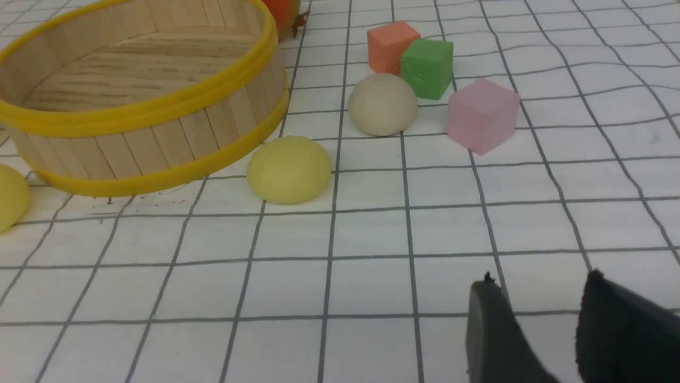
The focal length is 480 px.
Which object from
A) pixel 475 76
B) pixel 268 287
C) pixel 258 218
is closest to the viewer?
pixel 268 287

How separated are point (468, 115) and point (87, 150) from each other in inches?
10.36

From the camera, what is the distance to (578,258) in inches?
10.79

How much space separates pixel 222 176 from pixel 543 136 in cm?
24.0

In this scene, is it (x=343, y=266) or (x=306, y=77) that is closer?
(x=343, y=266)

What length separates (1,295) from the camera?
1.032 ft

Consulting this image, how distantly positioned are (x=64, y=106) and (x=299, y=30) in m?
0.252

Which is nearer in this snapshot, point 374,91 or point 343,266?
point 343,266

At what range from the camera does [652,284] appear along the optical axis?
255 mm

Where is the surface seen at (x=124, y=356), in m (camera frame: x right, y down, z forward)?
(-0.122, 0.084, 0.263)

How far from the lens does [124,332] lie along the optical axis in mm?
274

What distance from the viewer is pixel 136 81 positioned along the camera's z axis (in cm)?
41.9

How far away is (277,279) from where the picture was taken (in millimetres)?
284

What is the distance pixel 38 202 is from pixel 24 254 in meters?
0.047

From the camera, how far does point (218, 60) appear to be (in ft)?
1.379

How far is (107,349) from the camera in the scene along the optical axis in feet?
0.879

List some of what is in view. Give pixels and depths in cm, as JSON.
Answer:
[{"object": "beige bun", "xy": [383, 104], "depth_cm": 36.2}, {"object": "yellow bun", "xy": [289, 168], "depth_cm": 31.6}]

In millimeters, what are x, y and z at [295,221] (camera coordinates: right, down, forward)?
(-36, 14, 319)
